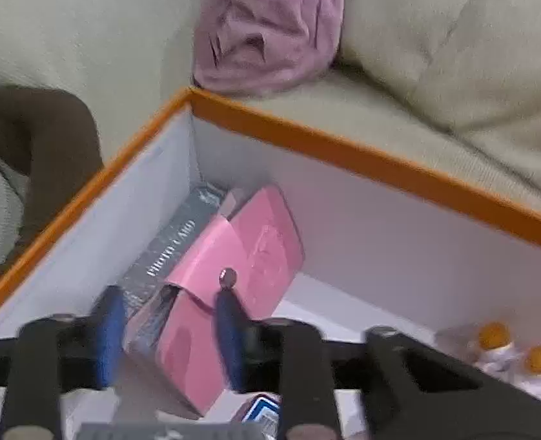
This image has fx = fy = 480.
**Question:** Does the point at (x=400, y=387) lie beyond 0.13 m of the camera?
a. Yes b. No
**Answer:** b

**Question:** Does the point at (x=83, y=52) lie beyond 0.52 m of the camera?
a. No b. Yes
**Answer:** a

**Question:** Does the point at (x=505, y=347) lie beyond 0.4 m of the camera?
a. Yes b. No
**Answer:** b

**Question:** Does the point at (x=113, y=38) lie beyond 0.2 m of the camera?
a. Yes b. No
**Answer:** a

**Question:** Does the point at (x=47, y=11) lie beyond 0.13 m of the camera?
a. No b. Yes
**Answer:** b

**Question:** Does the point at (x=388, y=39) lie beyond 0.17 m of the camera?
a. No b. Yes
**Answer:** b

